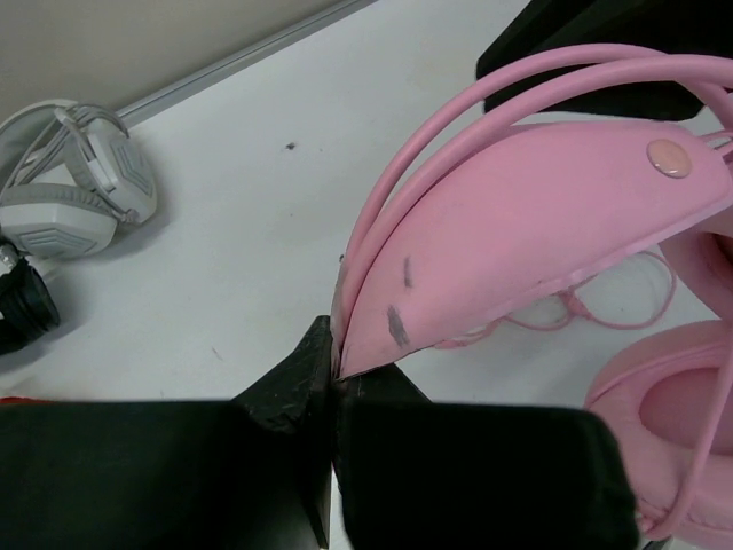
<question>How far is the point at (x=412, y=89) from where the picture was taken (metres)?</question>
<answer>0.591</answer>
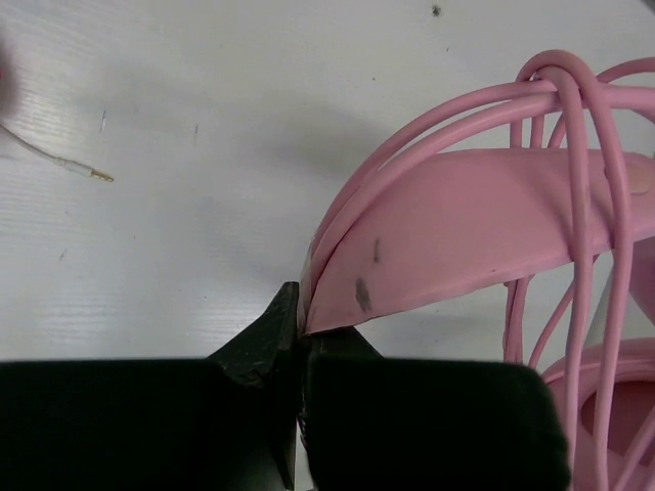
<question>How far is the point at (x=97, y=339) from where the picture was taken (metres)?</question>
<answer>0.320</answer>
